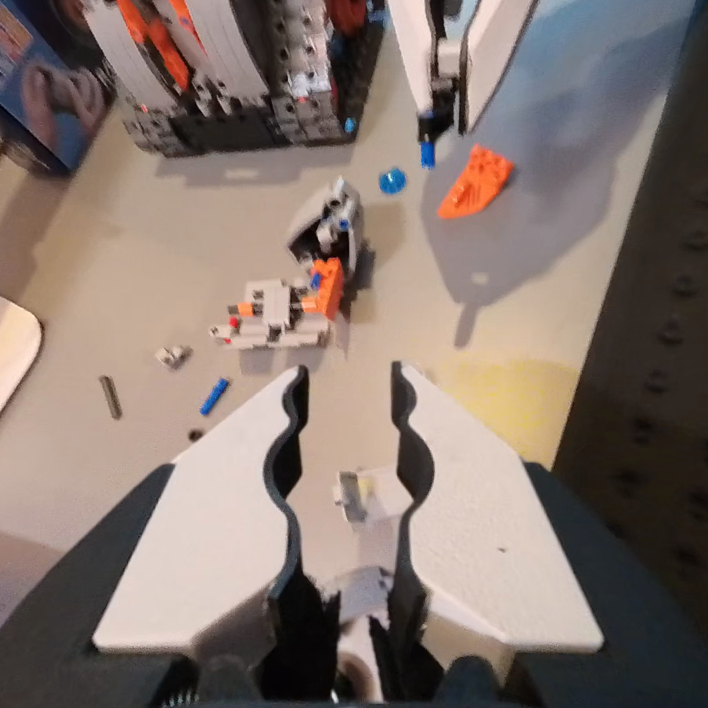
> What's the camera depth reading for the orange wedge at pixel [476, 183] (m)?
0.272 meters
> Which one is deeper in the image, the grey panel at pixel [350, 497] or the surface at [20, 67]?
The surface at [20, 67]
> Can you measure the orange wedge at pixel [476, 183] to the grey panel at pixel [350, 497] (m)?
0.183 meters
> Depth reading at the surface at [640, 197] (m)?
0.229 meters
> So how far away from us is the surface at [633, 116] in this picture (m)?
0.265 meters
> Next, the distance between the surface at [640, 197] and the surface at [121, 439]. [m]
0.305 meters
